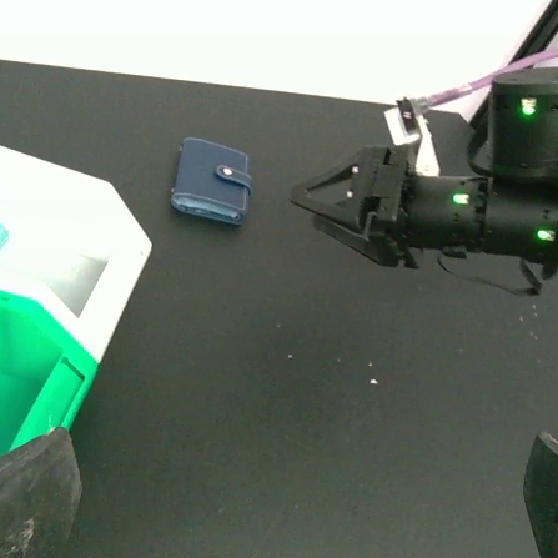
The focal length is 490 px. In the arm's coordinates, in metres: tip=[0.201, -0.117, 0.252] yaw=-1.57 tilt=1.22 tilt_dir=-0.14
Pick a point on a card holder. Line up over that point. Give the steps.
Card holder: at (214, 180)
Where the gripper would land: below the image
Error right in the image ≈ -0.018 m
Error up in the image ≈ 0.389 m
Image right, in the arm's axes = (cos(yaw), sin(yaw)) = (cos(-1.57), sin(-1.57)) = (0.001, -1.000)
Image up, in the arm's axes = (-sin(yaw), cos(yaw)) = (1.000, 0.001)
Move = error right × image right + error up × image up = -0.018 × (0.001, -1.000) + 0.389 × (1.000, 0.001) = (0.389, 0.018) m
Target = tip + move = (0.201, -0.117) + (0.389, 0.018) = (0.590, -0.099) m
Length of the move = √(0.389² + 0.018²) = 0.389 m
Lined up to begin with (within 0.02 m)? 0.389 ≥ 0.02, so no
